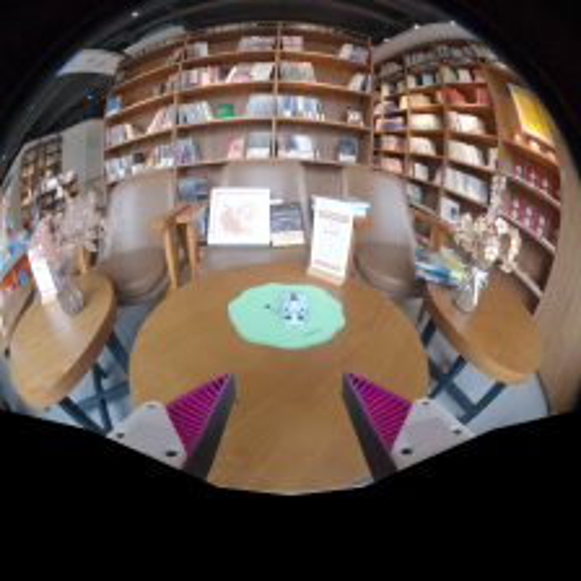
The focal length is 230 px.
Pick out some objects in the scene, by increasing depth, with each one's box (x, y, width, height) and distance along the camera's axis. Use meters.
round wooden side table: [130, 262, 298, 231], 0.283 m
green mat: [228, 283, 117, 65], 0.481 m
glass vase: [451, 259, 39, 52], 0.482 m
white sign stand: [306, 197, 47, 88], 0.542 m
brown leather chair: [80, 169, 107, 137], 0.896 m
framed picture: [208, 187, 62, 59], 1.037 m
dark book: [270, 202, 36, 44], 1.059 m
brown leather chair: [176, 158, 135, 122], 1.082 m
brown leather chair: [342, 166, 109, 135], 1.104 m

